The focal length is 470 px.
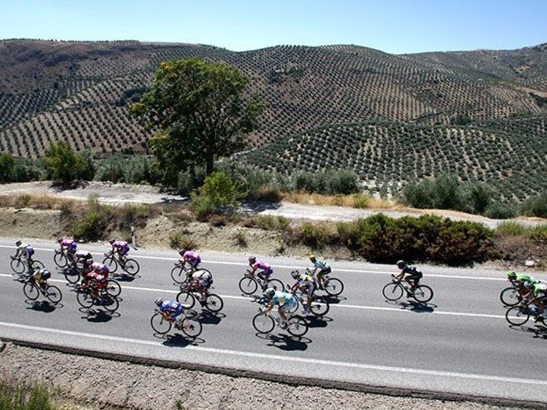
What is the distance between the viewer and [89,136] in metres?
76.8

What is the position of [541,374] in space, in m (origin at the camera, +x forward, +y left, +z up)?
(10.49, -5.87, -3.72)

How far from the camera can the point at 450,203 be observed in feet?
97.0

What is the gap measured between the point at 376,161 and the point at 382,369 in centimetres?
4640

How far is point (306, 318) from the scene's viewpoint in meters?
13.1

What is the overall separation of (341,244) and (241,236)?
4.34m

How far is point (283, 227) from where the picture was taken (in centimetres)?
2064

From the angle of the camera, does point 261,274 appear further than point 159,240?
No

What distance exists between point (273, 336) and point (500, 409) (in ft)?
17.4

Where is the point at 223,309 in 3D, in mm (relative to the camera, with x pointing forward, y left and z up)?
(13816, 1489, -3095)

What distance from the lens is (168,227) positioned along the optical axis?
2162 cm

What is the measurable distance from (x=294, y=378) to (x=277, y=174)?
1160 inches

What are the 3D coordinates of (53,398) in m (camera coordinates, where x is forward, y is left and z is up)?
(10.32, 4.95, -4.35)

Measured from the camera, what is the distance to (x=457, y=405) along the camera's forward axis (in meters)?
9.48

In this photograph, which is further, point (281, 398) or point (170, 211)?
point (170, 211)

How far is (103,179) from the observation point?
1396 inches

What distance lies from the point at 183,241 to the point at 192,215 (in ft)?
8.31

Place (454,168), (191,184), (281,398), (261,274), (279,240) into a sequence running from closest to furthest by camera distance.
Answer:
(281,398), (261,274), (279,240), (191,184), (454,168)

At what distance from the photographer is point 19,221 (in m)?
23.8

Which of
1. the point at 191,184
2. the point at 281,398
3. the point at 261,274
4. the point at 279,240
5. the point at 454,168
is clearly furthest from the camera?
the point at 454,168

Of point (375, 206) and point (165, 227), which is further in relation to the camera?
point (375, 206)

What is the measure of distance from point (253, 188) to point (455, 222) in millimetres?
13774

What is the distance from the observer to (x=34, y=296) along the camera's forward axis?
48.7 ft
